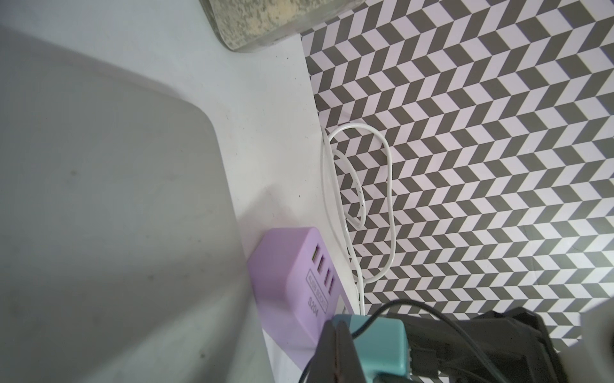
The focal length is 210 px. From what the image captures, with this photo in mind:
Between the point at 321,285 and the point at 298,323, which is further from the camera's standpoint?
the point at 321,285

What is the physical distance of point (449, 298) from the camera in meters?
0.41

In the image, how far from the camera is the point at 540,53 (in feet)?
0.91

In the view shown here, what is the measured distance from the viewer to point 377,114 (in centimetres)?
34.6

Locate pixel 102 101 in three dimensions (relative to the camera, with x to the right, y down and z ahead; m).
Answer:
(-0.065, -0.028, 0.064)

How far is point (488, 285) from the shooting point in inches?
15.11

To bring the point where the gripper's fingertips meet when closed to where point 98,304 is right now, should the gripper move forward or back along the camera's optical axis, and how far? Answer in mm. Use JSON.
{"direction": "back", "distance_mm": 38}

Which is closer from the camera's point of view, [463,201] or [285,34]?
[285,34]

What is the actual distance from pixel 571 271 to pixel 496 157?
0.22m

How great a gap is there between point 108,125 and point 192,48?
0.07 meters

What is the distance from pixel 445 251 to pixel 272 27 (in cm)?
40.0

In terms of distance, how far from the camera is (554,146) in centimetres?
30.1

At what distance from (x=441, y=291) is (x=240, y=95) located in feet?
1.48

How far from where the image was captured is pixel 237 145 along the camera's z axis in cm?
12.9

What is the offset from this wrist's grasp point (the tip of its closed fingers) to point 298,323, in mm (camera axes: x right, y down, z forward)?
(-12, 12, 22)

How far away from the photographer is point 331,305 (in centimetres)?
14.8

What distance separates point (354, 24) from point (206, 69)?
0.29 metres

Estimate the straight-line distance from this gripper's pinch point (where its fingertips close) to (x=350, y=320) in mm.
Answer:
61

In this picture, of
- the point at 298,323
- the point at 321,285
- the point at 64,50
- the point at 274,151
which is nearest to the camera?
the point at 64,50

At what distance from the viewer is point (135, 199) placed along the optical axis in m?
0.07

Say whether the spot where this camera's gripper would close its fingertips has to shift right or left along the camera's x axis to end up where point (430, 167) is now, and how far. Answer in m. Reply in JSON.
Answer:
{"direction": "right", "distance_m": 0.177}

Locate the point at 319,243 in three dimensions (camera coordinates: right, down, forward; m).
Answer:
(-0.001, 0.026, 0.144)

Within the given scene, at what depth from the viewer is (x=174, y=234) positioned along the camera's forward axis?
0.08 meters

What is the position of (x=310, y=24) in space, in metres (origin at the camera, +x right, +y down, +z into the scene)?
(-0.007, -0.103, 0.133)

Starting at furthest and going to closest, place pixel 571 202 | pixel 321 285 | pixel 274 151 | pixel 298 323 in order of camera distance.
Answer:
pixel 571 202
pixel 274 151
pixel 321 285
pixel 298 323

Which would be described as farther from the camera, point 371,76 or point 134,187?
point 371,76

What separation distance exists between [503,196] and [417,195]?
0.12m
